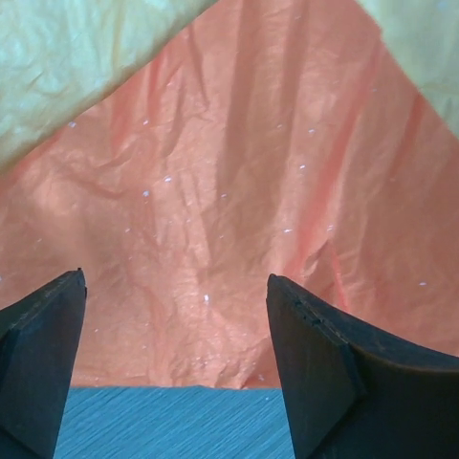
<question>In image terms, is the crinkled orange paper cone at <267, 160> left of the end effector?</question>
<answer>No.</answer>
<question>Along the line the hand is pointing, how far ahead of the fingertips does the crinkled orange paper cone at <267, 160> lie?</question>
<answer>~10.9 centimeters.</answer>
